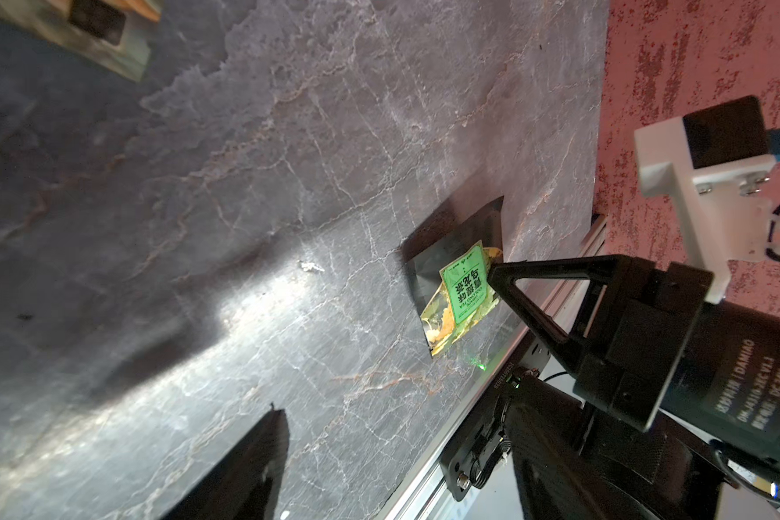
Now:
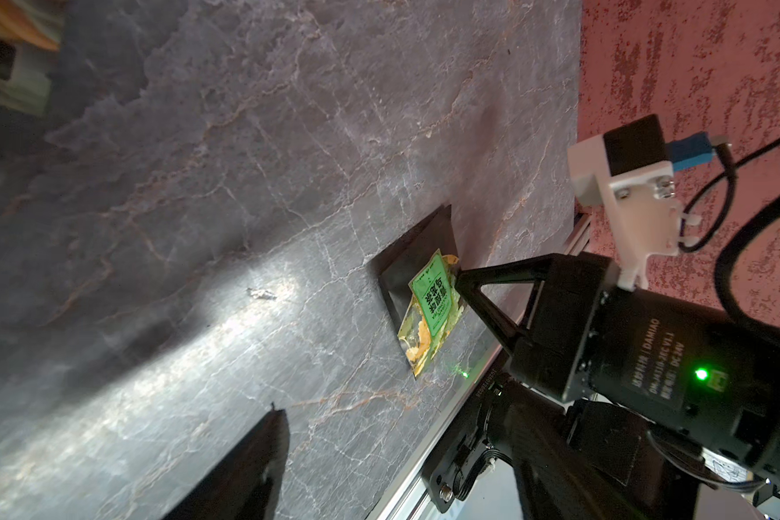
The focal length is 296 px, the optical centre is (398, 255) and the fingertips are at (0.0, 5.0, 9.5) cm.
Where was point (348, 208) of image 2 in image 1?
[390, 190]
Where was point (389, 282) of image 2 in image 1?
[419, 266]
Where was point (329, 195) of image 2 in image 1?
[374, 177]
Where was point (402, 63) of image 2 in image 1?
[445, 52]
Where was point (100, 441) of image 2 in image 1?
[166, 395]
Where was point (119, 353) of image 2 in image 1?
[187, 313]
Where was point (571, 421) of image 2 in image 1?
[588, 416]
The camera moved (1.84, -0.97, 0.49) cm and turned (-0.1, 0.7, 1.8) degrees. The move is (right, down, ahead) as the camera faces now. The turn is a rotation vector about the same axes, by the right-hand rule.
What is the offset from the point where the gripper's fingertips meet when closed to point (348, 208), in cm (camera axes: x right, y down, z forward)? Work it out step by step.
Match in image 1: (390, 190)
Lens distortion: small
With the camera's turn undone = (390, 190) rotated by (0.1, -0.7, -1.8) degrees = (384, 190)
Disparity in x = 384 - 348 = 36 px
Pixels from centre = 384 - 398 = -14 px
Depth = (focal length * move right - pixels from centre * move ahead) / disparity = (296 * 1.84 - (-14) * 0.49) / 36 = (544.64 - (-6.86)) / 36 = 551.5 / 36 = 15.3 cm
Right of the camera = (x - centre x) * depth / focal length = (348 - 398) * 15.3 / 296 = -2.6 cm
Down from the camera = (y - centre y) * depth / focal length = (208 - 255) * 15.3 / 296 = -2.4 cm
Offset = (right, down, depth) - fingertips = (-2.6, -2.4, 15.3) - (0.0, 5.0, 9.5) = (-2.6, -7.4, 5.8) cm
Between the fingers? no
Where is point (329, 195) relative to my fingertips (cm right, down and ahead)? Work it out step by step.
Match in image 1: (374, 177)
Lens distortion: small
With the camera's turn undone = (374, 177) rotated by (0.1, -0.7, -1.8) degrees = (368, 177)
Disparity in x = 368 - 329 = 39 px
Pixels from centre = 368 - 398 = -30 px
Depth = (focal length * move right - pixels from centre * move ahead) / disparity = (296 * 1.84 - (-30) * 0.49) / 39 = (544.64 - (-14.7)) / 39 = 559.34 / 39 = 14.3 cm
Right of the camera ≈ -3.4 cm
Down from the camera ≈ -2.7 cm
Offset = (right, down, depth) - fingertips = (-3.4, -2.7, 14.3) - (0.0, 5.0, 9.5) = (-3.4, -7.7, 4.8) cm
Between the fingers? no
